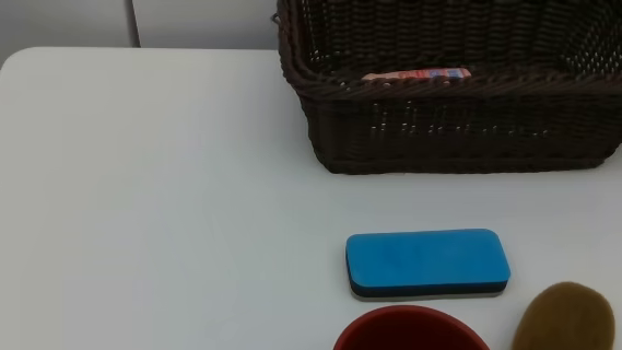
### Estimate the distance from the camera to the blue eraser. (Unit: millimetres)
470

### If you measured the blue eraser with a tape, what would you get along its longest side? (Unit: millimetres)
111

